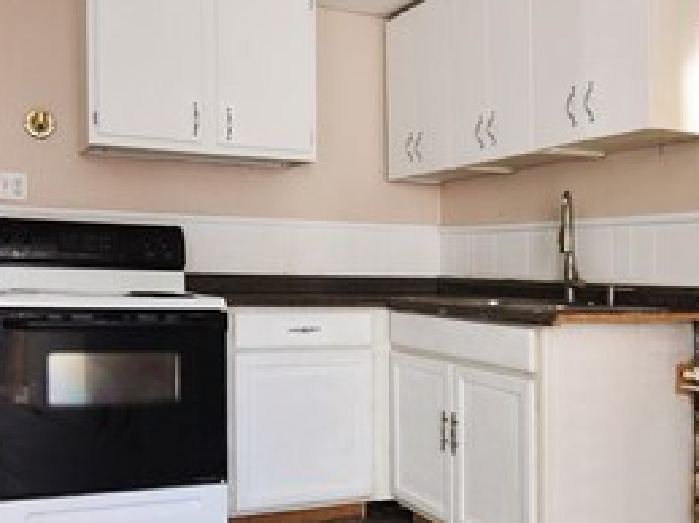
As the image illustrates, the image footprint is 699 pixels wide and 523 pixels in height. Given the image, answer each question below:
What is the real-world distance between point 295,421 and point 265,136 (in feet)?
3.62

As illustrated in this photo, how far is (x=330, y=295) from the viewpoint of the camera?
3510mm

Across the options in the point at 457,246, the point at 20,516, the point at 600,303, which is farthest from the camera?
the point at 457,246

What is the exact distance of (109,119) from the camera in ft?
9.96

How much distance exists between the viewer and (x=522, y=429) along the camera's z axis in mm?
2386

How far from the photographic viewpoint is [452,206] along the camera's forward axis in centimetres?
388

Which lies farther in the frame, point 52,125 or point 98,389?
point 52,125

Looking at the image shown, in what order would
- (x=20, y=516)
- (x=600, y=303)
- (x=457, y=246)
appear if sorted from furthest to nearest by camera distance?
1. (x=457, y=246)
2. (x=600, y=303)
3. (x=20, y=516)

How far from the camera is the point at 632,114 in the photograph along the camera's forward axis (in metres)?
2.44

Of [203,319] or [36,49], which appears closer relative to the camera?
[203,319]

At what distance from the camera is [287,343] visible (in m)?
3.00

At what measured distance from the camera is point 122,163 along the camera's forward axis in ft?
11.0

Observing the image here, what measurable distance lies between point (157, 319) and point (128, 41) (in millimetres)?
1070

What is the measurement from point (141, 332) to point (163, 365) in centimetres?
13

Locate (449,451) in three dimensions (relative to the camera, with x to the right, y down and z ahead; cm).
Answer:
(32, 63, 274)

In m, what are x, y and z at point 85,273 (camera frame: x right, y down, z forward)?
(-0.97, 0.05, 3.08)

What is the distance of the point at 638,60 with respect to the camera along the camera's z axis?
7.95 ft

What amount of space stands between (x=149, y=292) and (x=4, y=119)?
2.77 feet

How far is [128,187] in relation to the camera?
3.35 m

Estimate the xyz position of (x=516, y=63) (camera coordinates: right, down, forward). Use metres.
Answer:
(0.57, -0.67, 2.94)

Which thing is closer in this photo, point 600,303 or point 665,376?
point 665,376

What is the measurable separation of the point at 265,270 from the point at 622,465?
5.69 ft

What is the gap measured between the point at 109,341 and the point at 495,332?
1.18 m
